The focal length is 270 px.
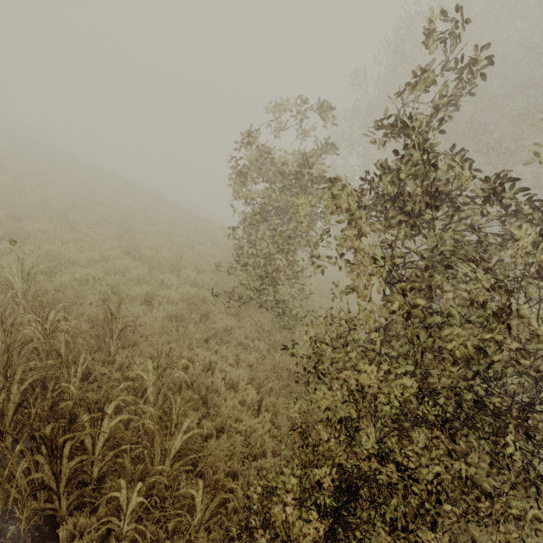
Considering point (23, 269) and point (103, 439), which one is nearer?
point (103, 439)

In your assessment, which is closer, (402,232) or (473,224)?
(402,232)

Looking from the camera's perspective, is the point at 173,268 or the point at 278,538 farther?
the point at 173,268

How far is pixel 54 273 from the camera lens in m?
7.42

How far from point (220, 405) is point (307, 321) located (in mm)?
4198

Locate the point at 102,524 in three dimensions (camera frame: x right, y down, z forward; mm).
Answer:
(-2079, 3110, 3334)

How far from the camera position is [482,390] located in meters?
2.71

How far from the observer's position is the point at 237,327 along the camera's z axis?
786 cm

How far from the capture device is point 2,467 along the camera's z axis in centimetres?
286

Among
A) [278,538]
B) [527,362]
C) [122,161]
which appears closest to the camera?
[527,362]

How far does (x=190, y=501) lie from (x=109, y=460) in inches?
49.7

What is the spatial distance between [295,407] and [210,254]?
9.46 meters

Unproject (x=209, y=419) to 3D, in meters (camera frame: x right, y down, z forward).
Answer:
(-1.14, 2.71, 4.97)

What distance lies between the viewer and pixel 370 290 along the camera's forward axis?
2.55 m

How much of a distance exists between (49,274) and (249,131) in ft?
21.4

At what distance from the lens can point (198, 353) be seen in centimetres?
630

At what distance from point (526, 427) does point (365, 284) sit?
6.63 feet

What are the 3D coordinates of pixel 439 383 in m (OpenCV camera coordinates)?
(1.60, 1.08, 2.60)

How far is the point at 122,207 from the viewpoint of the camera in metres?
14.0

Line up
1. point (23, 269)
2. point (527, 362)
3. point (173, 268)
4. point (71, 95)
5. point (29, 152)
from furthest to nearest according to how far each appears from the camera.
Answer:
1. point (71, 95)
2. point (29, 152)
3. point (173, 268)
4. point (23, 269)
5. point (527, 362)

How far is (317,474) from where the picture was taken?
76.3 inches

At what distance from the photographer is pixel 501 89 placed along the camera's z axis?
10.2 m

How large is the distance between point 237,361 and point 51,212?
994 centimetres
